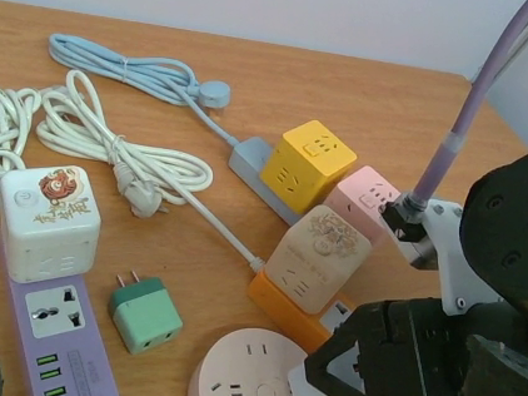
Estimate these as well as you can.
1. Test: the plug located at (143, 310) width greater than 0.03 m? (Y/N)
Y
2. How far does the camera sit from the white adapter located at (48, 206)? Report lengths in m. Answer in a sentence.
The white adapter located at (48, 206) sits about 0.311 m away.
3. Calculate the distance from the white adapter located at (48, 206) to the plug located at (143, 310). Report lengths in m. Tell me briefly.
0.104 m
